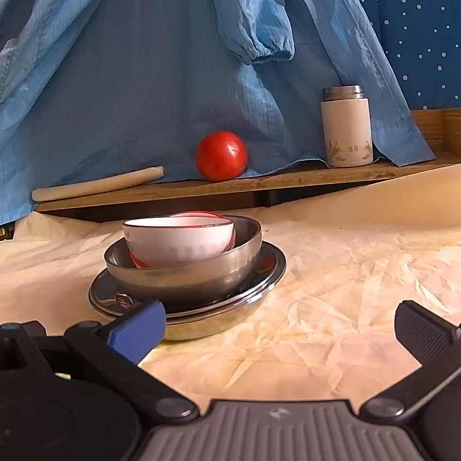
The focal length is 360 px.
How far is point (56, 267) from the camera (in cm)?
38.5
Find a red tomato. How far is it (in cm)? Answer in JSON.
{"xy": [220, 156], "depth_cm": 46.3}
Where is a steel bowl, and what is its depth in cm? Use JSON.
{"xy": [182, 287], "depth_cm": 22.7}
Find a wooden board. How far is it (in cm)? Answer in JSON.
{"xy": [449, 132], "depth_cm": 48.0}
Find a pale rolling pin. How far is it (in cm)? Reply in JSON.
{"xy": [126, 180], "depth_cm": 51.7}
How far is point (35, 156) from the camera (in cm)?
49.4
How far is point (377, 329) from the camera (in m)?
0.222
